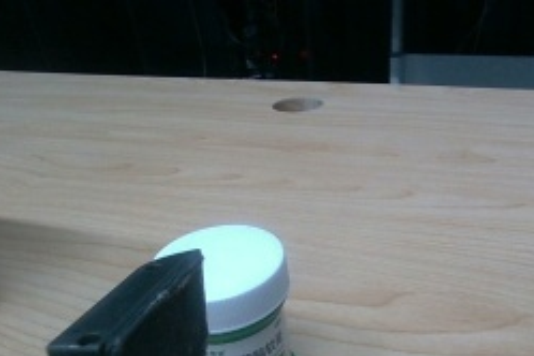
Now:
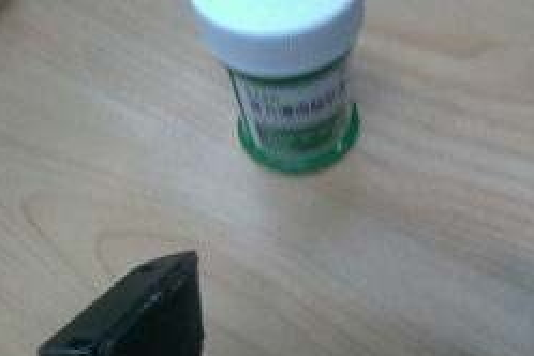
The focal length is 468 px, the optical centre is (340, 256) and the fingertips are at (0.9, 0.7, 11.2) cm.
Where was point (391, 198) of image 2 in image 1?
out of view
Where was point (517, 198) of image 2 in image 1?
out of view
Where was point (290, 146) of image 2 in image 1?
out of view
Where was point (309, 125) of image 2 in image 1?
out of view
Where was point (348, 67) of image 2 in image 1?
[283, 324]
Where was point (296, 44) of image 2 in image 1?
[237, 304]
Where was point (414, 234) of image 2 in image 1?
out of view
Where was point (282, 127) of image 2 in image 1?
out of view
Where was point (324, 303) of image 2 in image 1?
out of view
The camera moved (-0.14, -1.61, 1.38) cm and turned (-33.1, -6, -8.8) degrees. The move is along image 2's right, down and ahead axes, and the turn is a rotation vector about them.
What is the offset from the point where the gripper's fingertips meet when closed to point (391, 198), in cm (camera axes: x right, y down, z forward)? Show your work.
Same point in image 1: out of view, so can't triangulate
Depth: about 14.3 cm
Right of the camera = (x - centre x) * depth / focal length = (391 - 340) * 14.3 / 468 = 1.6 cm
Down from the camera = (y - centre y) * depth / focal length = (198 - 256) * 14.3 / 468 = -1.8 cm
Offset = (right, down, depth) - fingertips = (1.6, -1.8, 14.3) - (0.9, 0.7, 11.2) = (0.7, -2.5, 3.1) cm
Is that point where the fingertips would close? no
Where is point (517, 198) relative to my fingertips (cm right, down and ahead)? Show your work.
Same point in image 1: out of view, so can't triangulate
Depth: about 14.2 cm
Right of the camera = (x - centre x) * depth / focal length = (517 - 340) * 14.2 / 468 = 5.4 cm
Down from the camera = (y - centre y) * depth / focal length = (198 - 256) * 14.2 / 468 = -1.8 cm
Offset = (right, down, depth) - fingertips = (5.4, -1.8, 14.2) - (0.9, 0.7, 11.2) = (4.5, -2.5, 3.0) cm
Is that point where the fingertips would close? no
